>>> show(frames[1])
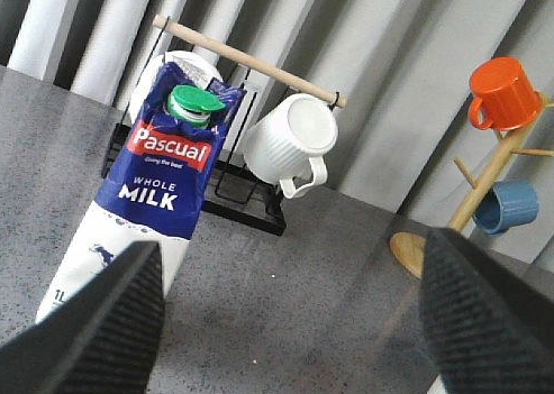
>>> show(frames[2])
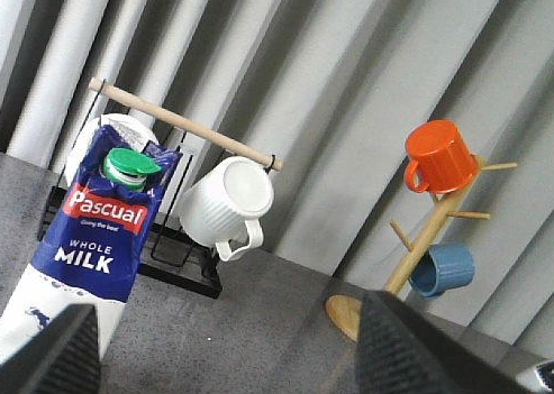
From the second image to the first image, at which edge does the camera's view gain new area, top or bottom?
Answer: bottom
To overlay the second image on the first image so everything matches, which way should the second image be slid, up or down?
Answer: up
